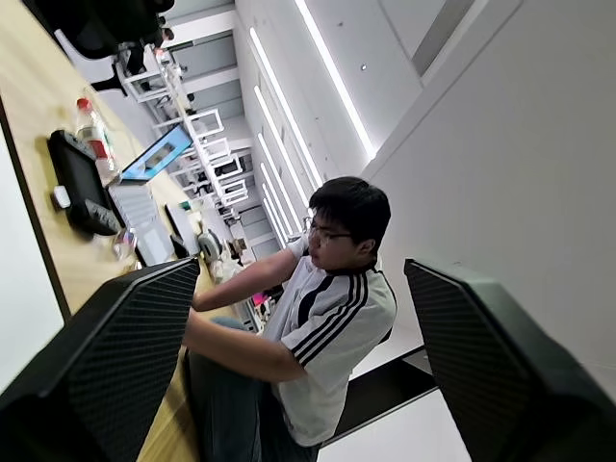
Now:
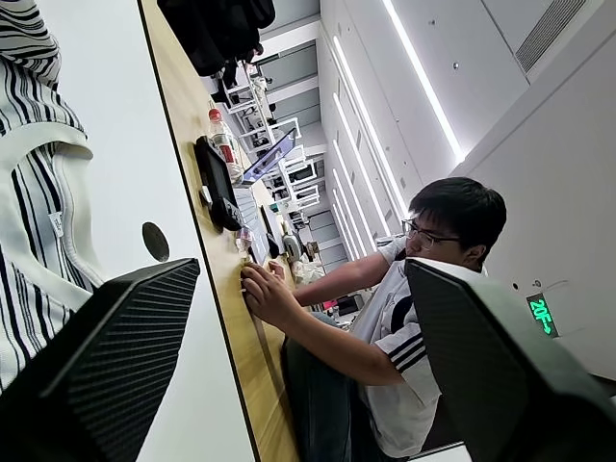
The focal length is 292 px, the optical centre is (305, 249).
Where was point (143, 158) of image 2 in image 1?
out of view
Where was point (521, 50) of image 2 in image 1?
[415, 56]
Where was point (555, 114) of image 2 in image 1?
[446, 115]
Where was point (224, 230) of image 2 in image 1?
[95, 236]
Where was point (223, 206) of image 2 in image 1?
[86, 210]
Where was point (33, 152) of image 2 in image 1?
out of view
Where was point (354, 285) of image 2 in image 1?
[265, 282]
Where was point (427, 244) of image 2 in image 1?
[324, 241]
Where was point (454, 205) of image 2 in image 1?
[345, 201]
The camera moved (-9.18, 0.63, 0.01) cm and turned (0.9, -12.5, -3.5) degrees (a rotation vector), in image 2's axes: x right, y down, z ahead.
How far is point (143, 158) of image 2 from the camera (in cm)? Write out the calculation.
In image 1: out of view, so can't triangulate
Estimated depth ≈ 38.5 cm
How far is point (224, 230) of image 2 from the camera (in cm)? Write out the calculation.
In image 1: (95, 236)
Lens distortion: small
Corrected for the turn = (95, 236) rotated by (-0.9, 12.5, 3.5) degrees = (181, 232)
Disparity in x = 181 - 224 = -43 px
Pixels from centre = 181 - 305 = -124 px
Depth = (focal length * move right - pixels from centre * move ahead) / disparity = (292 * (-9.18) - (-124) * 0.01) / (-43) = (-2680.56 - (-1.24)) / (-43) = -2679.32 / (-43) = 62.3 cm
